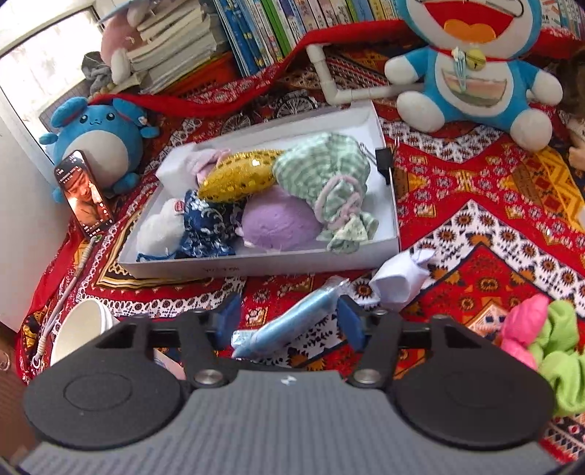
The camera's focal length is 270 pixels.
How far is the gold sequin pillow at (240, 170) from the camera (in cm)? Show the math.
Actual size ~ 4.2 cm
Edge pixels: (238, 152), (245, 197)
Apparent size = sqrt((245 - 238)**2 + (197 - 152)**2) = 46 px
Distance from the camera = focal length * actual size / apparent size = 270 * 4.2 / 46 = 24.7 cm
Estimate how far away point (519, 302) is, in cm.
13.3
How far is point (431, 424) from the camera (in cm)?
3.7
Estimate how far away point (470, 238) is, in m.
0.177
